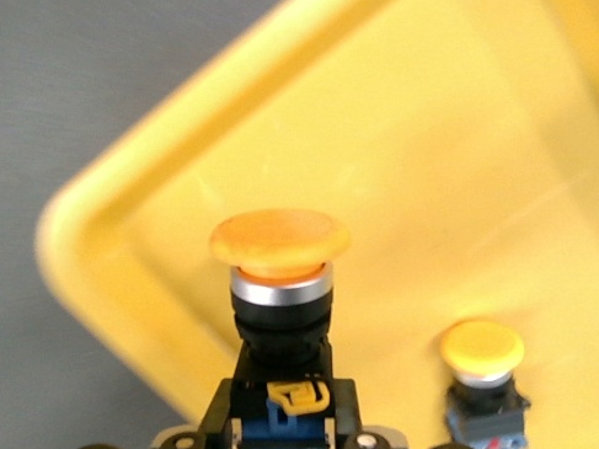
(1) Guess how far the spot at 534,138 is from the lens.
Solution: 22 cm
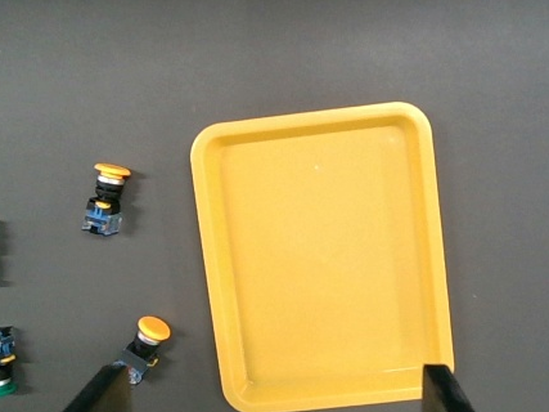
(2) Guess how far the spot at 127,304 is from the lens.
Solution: 61 cm
